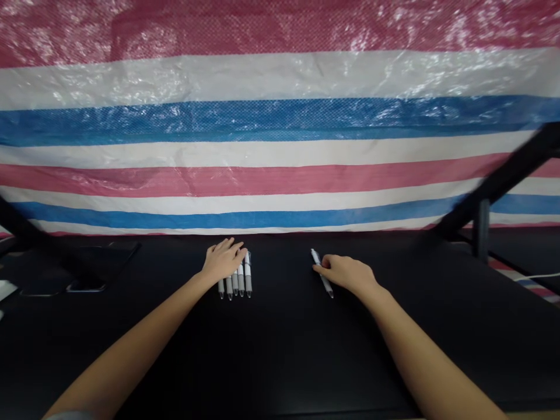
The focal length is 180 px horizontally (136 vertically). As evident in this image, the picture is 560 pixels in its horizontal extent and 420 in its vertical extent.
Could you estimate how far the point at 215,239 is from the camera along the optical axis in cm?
50.3

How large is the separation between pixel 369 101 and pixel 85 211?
59.6 centimetres

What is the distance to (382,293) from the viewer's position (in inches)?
12.89

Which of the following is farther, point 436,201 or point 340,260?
point 436,201

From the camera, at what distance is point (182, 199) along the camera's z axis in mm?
340

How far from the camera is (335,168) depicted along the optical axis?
362 mm

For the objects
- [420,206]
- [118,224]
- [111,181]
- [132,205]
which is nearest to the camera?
[111,181]

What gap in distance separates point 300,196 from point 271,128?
0.18 metres

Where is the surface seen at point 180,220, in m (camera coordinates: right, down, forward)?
(-0.226, 0.032, 0.386)

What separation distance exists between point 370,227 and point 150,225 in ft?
1.85

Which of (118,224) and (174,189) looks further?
(118,224)

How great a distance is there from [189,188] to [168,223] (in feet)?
0.48

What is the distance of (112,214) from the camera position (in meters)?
0.35

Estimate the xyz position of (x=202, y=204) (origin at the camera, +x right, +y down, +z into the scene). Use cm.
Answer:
(-15.9, -1.4, 35.8)

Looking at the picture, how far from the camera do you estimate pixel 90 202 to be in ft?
1.02

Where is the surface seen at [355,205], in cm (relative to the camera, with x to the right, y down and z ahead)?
(16.0, -1.4, 44.8)

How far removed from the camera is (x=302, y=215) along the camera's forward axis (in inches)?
17.21

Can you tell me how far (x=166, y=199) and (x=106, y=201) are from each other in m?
0.13

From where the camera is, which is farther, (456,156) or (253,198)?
(456,156)

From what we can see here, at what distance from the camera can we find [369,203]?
1.503 feet

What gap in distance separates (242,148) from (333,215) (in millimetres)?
284

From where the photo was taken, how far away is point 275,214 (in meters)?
0.42

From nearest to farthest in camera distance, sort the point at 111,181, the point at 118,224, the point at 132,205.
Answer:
the point at 111,181 < the point at 132,205 < the point at 118,224
